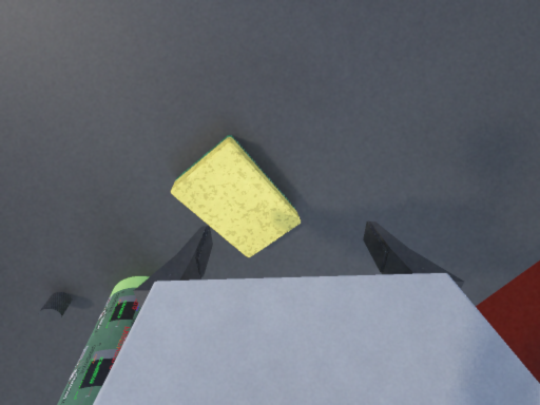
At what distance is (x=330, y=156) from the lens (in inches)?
8.96

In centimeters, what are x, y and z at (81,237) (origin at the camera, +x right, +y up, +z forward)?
(-17.6, -3.3, 23.6)

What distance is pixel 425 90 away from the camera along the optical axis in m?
0.208

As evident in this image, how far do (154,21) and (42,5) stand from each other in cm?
6.3

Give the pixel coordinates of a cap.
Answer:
(55,306)

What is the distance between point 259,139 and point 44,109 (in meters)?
0.155

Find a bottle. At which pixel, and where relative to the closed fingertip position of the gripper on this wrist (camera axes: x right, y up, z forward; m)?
[103,344], offset (-0.148, -0.097, 0.045)

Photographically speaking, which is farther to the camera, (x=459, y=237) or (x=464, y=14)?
(x=459, y=237)

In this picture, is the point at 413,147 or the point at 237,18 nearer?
the point at 237,18

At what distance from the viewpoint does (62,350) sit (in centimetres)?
31.4

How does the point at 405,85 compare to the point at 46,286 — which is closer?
the point at 405,85

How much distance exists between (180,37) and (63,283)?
26.4 centimetres

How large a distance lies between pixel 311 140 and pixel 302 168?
26 millimetres

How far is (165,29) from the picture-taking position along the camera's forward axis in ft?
0.540

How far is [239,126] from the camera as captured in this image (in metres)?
0.203

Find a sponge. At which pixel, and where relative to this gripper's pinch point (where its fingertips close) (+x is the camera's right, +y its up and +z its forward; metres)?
(235, 197), offset (-0.040, 0.023, 0.046)

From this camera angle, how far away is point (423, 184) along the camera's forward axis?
0.844 ft

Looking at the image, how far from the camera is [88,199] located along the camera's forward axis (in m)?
0.217

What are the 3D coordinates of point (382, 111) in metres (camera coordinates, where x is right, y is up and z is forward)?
(0.095, 0.077, 0.212)

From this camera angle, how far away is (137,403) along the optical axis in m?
0.060
